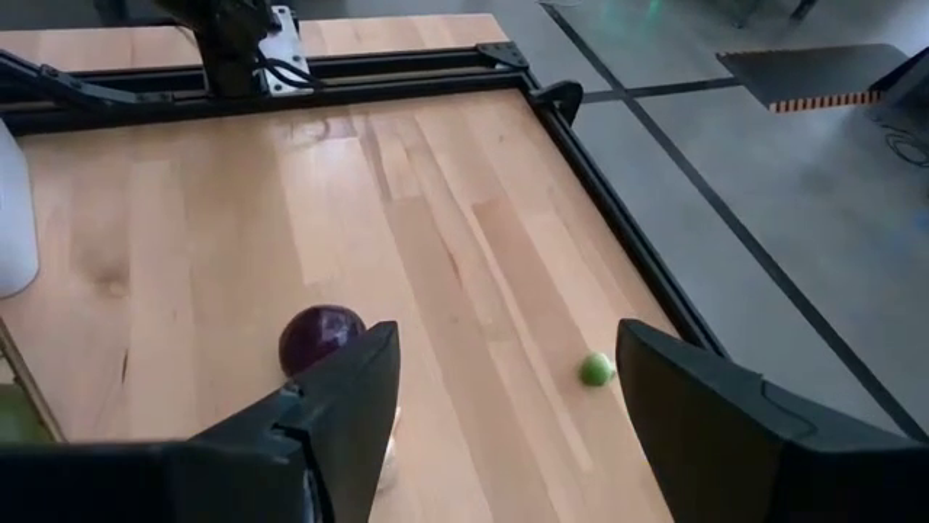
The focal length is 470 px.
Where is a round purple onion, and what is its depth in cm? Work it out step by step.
Pixel: (321, 337)
Edges: (279, 356), (350, 310)
Span in pixels = √((350 − 279)² + (356 − 310)²) = 85 px
Physical span ≈ 6.2 cm
Distance = focal length × physical span / span in pixels = 470 × 6.2 / 85 = 34.3 cm
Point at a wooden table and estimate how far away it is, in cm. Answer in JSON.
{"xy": [434, 218], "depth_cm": 50.7}
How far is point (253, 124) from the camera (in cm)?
54.8
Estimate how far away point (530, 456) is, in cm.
37.7
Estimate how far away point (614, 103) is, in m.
2.089
